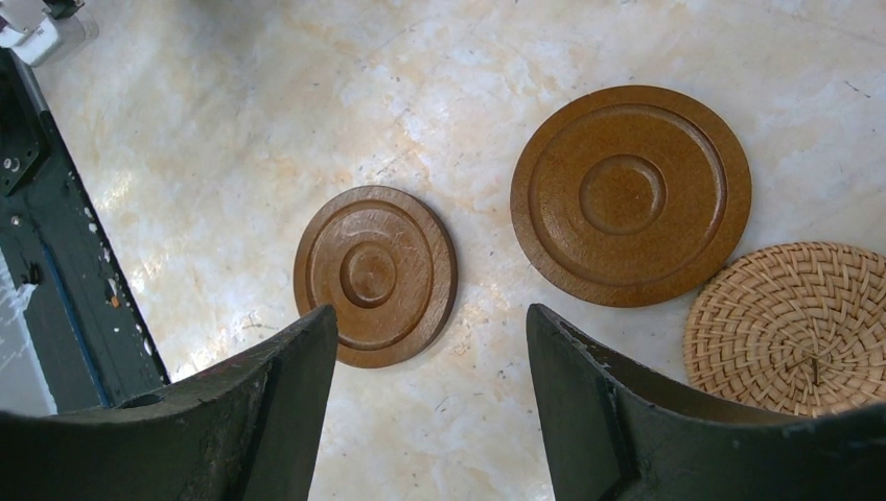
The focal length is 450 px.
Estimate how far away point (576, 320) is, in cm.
23.4
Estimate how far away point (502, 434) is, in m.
0.244
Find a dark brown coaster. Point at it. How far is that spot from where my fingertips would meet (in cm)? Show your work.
Where the fingertips would meet: pixel (431, 315), depth ~ 14.9 cm
Dark brown coaster: pixel (632, 183), depth ~ 22.3 cm
Ahead = object depth - fingertip depth = 22.3 - 14.9 = 7.4 cm
Right of the fingertips ~ 9.8 cm
Down from the fingertips ~ -5.5 cm
Total distance = sqrt(ahead**2 + right**2 + down**2) = sqrt(7.4**2 + 9.8**2 + (-5.5)**2) = 13.5 cm
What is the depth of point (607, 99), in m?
0.225
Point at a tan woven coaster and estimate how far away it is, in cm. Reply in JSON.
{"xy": [786, 329], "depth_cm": 19.8}
